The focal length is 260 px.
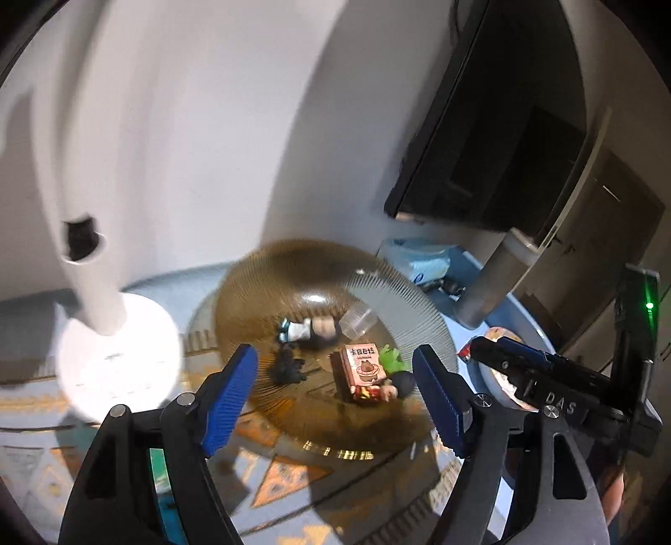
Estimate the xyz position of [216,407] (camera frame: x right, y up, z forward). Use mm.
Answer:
(-38, -41, 70)

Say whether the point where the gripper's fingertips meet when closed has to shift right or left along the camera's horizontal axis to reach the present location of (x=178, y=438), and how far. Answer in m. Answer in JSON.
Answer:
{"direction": "left", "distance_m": 0.044}

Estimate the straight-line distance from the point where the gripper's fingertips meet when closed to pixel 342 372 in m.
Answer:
0.173

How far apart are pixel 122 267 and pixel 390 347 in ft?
1.195

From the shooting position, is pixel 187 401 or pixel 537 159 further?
pixel 537 159

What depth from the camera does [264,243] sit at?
338 millimetres

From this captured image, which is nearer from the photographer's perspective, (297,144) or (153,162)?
(153,162)

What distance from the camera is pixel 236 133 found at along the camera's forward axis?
0.707 feet

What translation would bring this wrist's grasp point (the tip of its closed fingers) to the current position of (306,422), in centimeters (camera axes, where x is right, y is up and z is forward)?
(-2.4, -9.9, 8.5)

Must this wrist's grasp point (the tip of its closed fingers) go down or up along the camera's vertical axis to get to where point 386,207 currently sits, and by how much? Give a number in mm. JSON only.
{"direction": "up", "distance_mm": 114}

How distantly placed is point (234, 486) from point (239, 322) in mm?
167

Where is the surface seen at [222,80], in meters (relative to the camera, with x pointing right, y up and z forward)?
(-0.100, 0.182, 0.167)

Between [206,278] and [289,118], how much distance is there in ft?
0.724

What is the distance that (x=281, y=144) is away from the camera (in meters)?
0.250

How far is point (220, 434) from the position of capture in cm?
6.9

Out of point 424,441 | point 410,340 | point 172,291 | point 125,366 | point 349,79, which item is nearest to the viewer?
point 125,366

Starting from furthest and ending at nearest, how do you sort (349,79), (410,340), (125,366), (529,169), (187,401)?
(529,169) > (410,340) > (349,79) > (125,366) > (187,401)

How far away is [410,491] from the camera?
0.636ft

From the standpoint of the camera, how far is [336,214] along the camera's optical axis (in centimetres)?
36.7

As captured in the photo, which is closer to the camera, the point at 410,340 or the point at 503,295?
the point at 410,340

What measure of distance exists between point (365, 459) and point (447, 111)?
1.164 feet

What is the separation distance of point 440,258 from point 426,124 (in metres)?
0.315

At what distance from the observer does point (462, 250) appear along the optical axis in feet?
1.724

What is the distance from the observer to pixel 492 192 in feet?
1.116

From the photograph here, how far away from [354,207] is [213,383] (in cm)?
33.5

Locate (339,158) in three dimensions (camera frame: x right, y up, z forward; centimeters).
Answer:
(0.9, 15.2, 29.9)

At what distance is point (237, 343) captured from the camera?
23.6 centimetres
